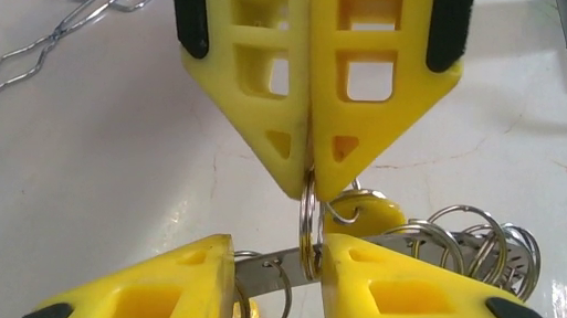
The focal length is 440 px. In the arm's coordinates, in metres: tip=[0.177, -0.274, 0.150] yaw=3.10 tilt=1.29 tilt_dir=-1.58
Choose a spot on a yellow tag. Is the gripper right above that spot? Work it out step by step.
Yellow tag: at (364, 212)
Going straight down, the gripper lands at: (282, 276)
Offset right in the picture: about 0.020 m
Offset up in the picture: about 0.016 m
Picture right, in the arm's axes = (cos(yaw), sin(yaw)) = (cos(3.10), sin(3.10)) = (-0.999, 0.042)
Picture up, in the arm's axes = (-sin(yaw), cos(yaw)) = (-0.042, -0.999)
Move = offset right * picture right + offset up * picture up = 0.020 * (-0.999, 0.042) + 0.016 * (-0.042, -0.999) = (-0.021, -0.015) m
Target = tip + move = (0.177, -0.274) + (-0.021, -0.015) = (0.156, -0.289) m
Distance to move = sqrt((-0.021)^2 + (-0.015)^2) = 0.026 m
Lined up (within 0.02 m)? 0.026 >= 0.02, so no
